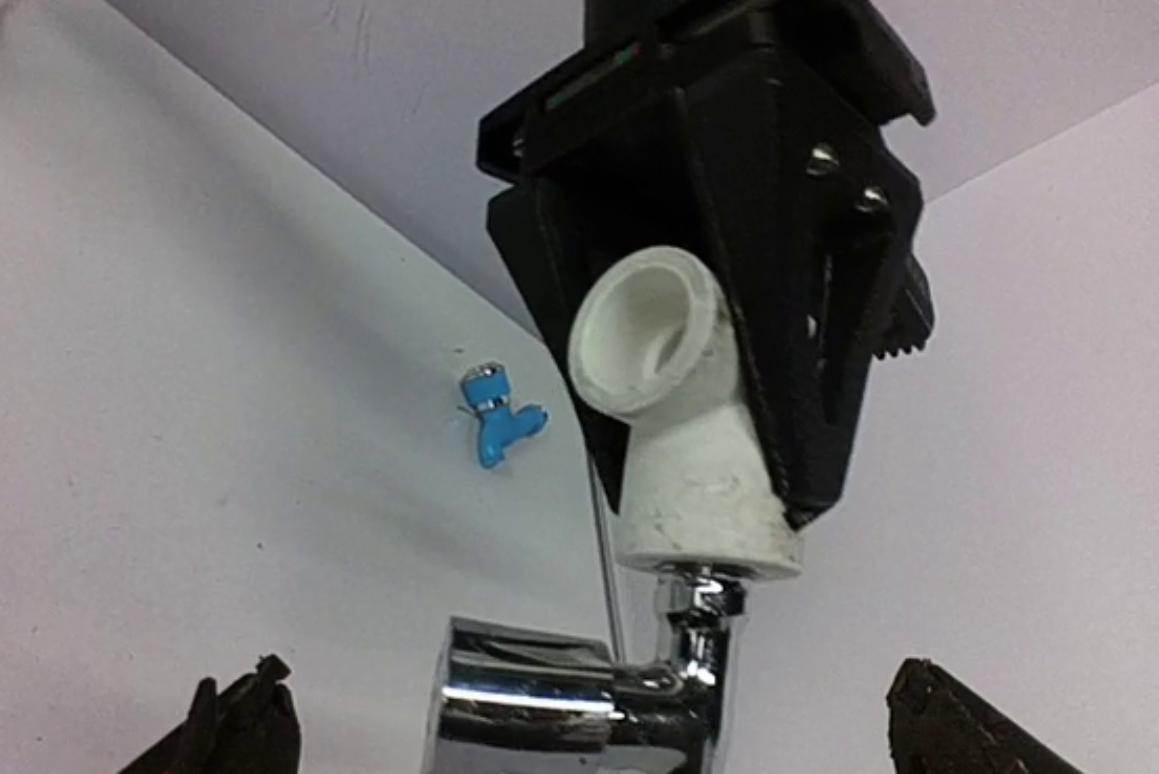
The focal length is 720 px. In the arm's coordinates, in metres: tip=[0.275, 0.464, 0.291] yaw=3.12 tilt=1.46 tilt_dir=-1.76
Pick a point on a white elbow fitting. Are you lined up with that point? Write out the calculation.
White elbow fitting: at (678, 416)
Where the gripper would land if it went straight down: (496, 745)
Gap right in the picture: about -0.001 m
Gap up in the picture: about 0.053 m
Picture right, in the arm's axes = (cos(yaw), sin(yaw)) = (cos(3.12), sin(3.12)) = (-1.000, 0.022)
Picture up, in the arm's axes = (-sin(yaw), cos(yaw)) = (-0.022, -1.000)
Move = gap right * picture right + gap up * picture up = -0.001 * (-1.000, 0.022) + 0.053 * (-0.022, -1.000) = (0.000, -0.053) m
New position = tip + move = (0.275, 0.464) + (0.000, -0.053) = (0.275, 0.411) m
Length of the move = sqrt(0.000^2 + (-0.053)^2) = 0.053 m
Lined up (within 0.02 m)? 0.053 >= 0.02, so no
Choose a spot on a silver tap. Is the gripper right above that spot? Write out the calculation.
Silver tap: at (562, 703)
Where the gripper would land if it went straight down: (496, 745)
Gap right in the picture: about 0.006 m
Gap up in the picture: about 0.008 m
Picture right, in the arm's axes = (cos(yaw), sin(yaw)) = (cos(3.12), sin(3.12)) = (-1.000, 0.022)
Picture up, in the arm's axes = (-sin(yaw), cos(yaw)) = (-0.022, -1.000)
Move = gap right * picture right + gap up * picture up = 0.006 * (-1.000, 0.022) + 0.008 * (-0.022, -1.000) = (-0.006, -0.008) m
New position = tip + move = (0.275, 0.464) + (-0.006, -0.008) = (0.269, 0.456) m
Length of the move = sqrt((-0.006)^2 + (-0.008)^2) = 0.010 m
Lined up (within 0.02 m)? 0.010 < 0.02, so yes
